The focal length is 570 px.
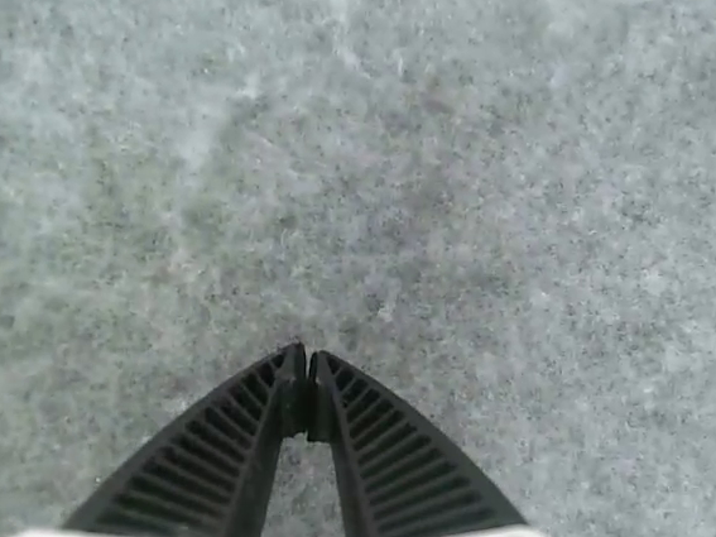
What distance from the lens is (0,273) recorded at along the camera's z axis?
0.424 feet

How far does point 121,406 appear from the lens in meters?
0.131

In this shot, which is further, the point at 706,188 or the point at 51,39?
the point at 706,188

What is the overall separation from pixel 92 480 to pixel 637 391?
14.6 cm

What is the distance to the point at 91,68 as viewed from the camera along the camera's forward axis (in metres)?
0.143

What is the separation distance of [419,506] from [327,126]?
10.6cm

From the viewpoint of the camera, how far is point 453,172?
16.6 cm

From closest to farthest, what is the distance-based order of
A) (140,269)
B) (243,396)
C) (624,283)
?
(243,396) → (140,269) → (624,283)

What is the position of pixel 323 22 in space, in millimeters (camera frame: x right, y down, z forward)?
(-10, -70, 163)

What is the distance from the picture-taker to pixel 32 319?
0.129m

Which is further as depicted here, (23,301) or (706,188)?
(706,188)

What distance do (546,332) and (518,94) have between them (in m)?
0.072

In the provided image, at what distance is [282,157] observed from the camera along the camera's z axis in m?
0.153

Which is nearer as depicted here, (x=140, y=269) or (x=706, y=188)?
(x=140, y=269)

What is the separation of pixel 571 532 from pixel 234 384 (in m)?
0.104

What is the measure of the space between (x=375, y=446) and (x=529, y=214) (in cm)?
9.8

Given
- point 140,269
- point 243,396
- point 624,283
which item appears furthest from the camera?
point 624,283

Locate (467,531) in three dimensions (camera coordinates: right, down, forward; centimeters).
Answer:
(1.4, 3.5, 7.7)

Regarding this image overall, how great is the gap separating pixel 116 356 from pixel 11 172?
0.051 metres

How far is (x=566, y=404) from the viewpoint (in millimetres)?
162

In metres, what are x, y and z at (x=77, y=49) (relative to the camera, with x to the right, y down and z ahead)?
(-0.071, -0.055, 0.143)

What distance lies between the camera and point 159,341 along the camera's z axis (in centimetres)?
13.6

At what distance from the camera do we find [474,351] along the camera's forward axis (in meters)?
0.157
